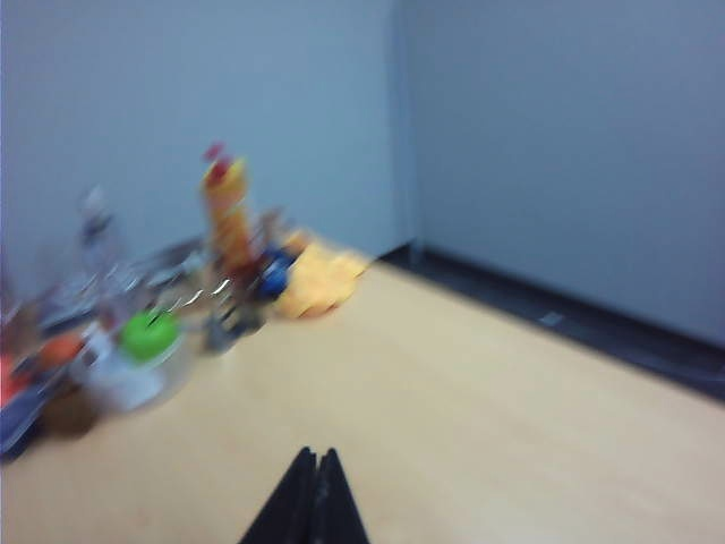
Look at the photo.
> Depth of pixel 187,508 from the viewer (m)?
0.586 metres
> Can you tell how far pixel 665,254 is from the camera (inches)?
77.2 inches
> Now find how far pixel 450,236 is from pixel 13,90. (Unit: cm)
196.8 centimetres
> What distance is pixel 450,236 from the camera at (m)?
2.745 metres
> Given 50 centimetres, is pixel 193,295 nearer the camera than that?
no
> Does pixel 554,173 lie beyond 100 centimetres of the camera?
yes
